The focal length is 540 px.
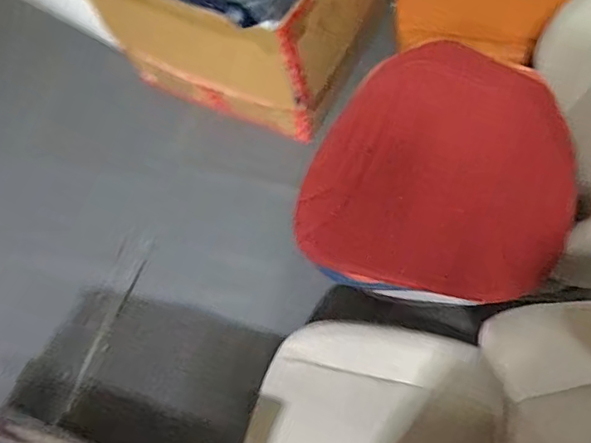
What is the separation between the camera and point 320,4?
111.5 cm

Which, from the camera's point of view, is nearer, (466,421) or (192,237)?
(466,421)

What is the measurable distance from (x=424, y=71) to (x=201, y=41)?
0.655 meters

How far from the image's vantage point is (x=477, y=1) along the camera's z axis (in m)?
1.372

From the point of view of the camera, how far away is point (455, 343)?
1.049m

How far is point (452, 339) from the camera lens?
41.51 inches

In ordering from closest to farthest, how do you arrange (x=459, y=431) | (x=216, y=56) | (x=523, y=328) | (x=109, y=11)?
1. (x=523, y=328)
2. (x=459, y=431)
3. (x=109, y=11)
4. (x=216, y=56)

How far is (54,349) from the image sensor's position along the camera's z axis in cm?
132.2

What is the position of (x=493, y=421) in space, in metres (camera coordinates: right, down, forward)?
(0.377, 0.382, 0.976)

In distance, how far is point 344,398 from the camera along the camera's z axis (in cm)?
103.8

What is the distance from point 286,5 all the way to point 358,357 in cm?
69.5

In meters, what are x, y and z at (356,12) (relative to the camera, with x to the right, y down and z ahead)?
(0.147, -0.481, 1.248)

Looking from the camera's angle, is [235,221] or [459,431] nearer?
[459,431]

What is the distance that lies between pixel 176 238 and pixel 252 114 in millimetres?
363

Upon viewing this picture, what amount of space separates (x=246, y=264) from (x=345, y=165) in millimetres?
521

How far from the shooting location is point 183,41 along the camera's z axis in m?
1.457

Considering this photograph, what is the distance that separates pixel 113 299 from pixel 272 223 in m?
0.408

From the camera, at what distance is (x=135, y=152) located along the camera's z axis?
1592 millimetres

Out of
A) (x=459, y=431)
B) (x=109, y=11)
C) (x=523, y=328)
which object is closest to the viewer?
(x=523, y=328)

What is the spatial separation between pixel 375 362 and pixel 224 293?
0.493 metres

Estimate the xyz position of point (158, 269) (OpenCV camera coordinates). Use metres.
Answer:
(-0.320, 0.118, 1.390)

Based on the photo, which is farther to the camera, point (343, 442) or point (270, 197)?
point (270, 197)

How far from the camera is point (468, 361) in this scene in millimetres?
1017
